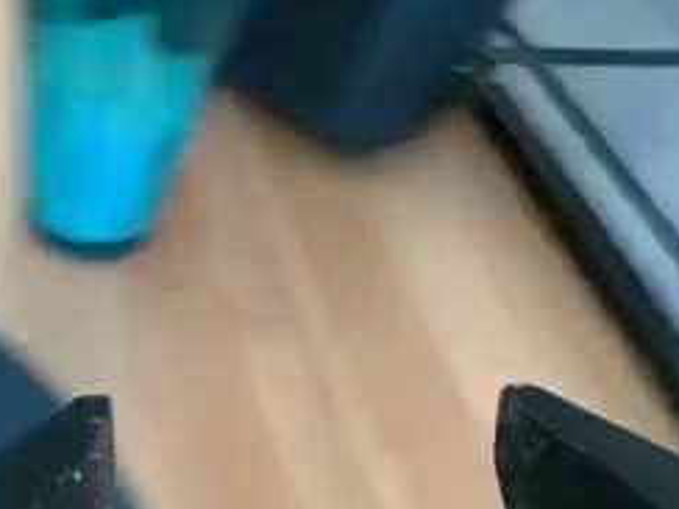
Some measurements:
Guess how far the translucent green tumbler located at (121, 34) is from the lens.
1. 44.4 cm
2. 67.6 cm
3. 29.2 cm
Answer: 3.
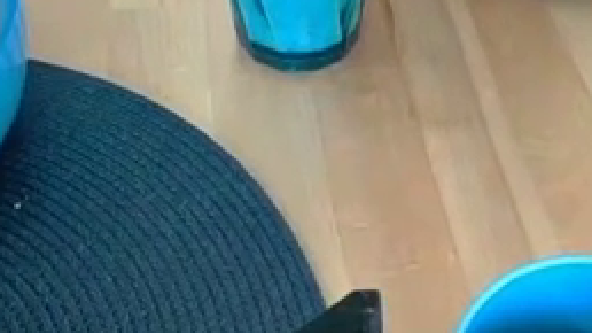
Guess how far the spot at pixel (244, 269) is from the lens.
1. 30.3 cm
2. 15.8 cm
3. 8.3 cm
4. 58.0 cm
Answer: 1.
